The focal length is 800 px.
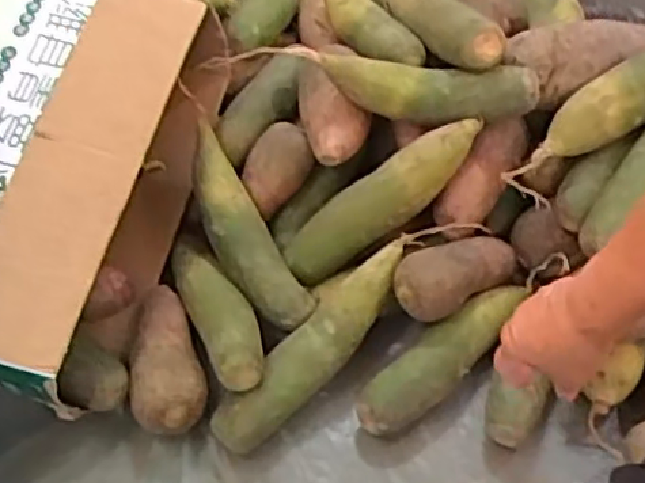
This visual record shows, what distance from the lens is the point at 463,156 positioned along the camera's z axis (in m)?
0.749

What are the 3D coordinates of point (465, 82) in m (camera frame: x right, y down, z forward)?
(0.132, -0.148, 0.740)

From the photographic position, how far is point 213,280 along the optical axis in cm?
72.4

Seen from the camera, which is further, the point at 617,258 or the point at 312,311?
the point at 312,311

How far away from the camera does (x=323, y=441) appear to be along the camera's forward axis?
0.710 m

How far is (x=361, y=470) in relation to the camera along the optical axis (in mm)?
694

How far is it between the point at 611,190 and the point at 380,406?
11.07 inches

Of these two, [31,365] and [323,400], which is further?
[323,400]

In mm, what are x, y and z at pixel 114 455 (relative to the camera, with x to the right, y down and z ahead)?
(-178, 183, 690)

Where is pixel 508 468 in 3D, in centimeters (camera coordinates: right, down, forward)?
(16.2, 19.8, 69.1)

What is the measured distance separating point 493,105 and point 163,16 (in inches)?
12.17

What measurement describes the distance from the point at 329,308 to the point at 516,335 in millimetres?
183

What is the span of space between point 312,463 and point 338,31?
0.444 m

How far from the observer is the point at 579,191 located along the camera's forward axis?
2.437 ft

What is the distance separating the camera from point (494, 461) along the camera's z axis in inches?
27.22

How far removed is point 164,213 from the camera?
823 mm

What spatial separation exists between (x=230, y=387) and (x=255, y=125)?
0.286 metres

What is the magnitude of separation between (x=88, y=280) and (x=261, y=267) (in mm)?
160

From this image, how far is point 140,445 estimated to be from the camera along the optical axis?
2.283ft

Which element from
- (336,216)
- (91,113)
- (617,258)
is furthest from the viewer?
(336,216)

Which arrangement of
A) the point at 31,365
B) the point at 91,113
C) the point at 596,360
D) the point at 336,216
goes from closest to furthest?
the point at 596,360 < the point at 31,365 < the point at 91,113 < the point at 336,216

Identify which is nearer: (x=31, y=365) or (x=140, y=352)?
(x=31, y=365)

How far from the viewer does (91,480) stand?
0.675m
